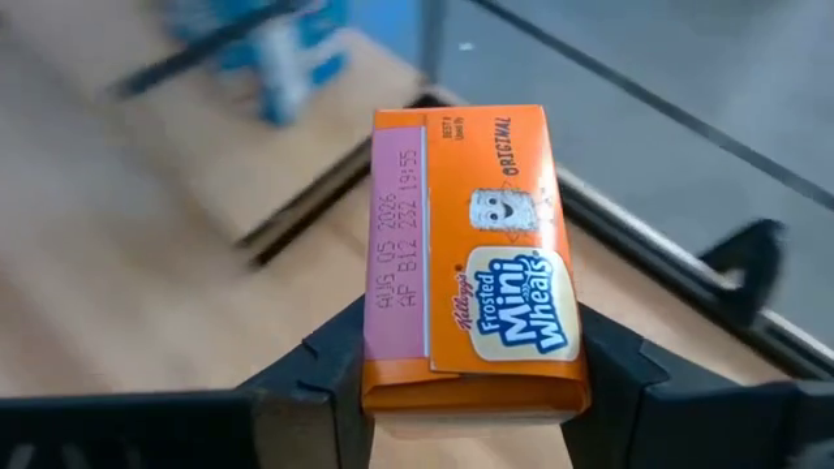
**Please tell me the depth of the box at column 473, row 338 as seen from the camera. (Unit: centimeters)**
It's about 7.7 cm away.

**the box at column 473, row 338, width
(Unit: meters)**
About 0.041 m across.

